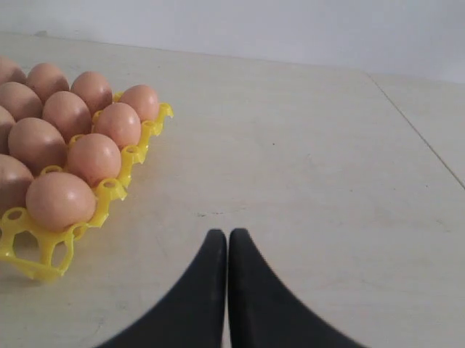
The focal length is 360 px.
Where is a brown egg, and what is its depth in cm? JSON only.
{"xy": [36, 143], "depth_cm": 30.3}
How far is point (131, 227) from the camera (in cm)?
31.4
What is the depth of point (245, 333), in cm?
6.5
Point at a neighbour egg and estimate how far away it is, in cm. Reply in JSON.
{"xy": [118, 122], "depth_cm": 33.7}
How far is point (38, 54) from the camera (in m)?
0.546
